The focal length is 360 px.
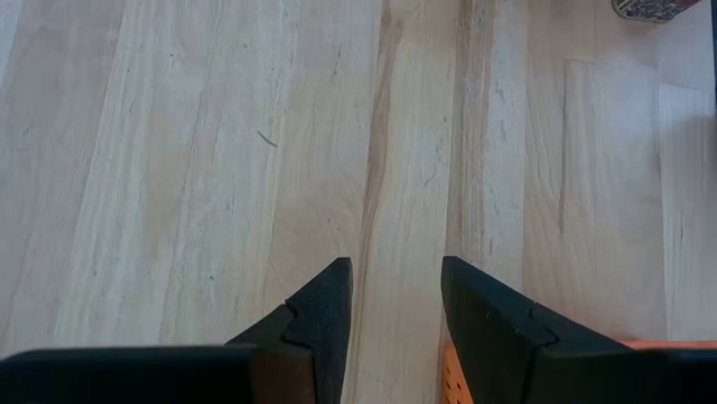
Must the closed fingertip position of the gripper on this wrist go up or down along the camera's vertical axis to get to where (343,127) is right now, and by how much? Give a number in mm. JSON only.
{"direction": "up", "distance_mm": 63}

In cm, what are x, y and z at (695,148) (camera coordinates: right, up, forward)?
(21.8, 3.7, 23.5)

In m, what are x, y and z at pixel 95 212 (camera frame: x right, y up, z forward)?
(-0.131, -0.003, 0.177)

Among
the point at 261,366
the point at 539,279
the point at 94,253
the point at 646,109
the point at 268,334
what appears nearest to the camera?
the point at 261,366

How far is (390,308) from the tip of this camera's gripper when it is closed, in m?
0.09

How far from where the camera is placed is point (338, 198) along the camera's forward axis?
196 millimetres

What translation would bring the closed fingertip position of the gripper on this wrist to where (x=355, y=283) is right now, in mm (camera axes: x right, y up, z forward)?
(-13, -22, 81)

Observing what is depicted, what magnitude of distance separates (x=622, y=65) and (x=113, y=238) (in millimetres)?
318

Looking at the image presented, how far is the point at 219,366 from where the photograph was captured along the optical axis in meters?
0.04

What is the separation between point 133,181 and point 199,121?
1.75 inches

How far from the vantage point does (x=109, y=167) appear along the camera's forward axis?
181mm

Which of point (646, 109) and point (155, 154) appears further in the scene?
point (646, 109)

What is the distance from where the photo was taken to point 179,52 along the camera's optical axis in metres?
0.19

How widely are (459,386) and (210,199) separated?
0.492ft

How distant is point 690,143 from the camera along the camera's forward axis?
0.23 m

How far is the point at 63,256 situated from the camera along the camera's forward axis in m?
0.17

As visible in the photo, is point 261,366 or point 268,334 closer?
point 261,366

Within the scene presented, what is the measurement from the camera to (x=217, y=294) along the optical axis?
0.18 metres

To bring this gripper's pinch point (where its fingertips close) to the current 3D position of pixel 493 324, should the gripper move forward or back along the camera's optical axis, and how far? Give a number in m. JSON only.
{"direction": "back", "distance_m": 0.037}

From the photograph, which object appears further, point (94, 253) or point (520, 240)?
point (520, 240)

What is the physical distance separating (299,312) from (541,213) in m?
0.18

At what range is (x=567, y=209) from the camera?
21.5cm

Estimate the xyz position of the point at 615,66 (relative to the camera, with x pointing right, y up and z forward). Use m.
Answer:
(0.166, 0.091, 0.235)

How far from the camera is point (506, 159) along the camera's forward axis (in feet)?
0.70

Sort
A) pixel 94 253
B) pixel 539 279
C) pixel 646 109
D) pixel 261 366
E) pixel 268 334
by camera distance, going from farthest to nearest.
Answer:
pixel 646 109
pixel 539 279
pixel 94 253
pixel 268 334
pixel 261 366

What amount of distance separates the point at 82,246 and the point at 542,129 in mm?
259

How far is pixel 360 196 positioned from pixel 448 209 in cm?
5.1
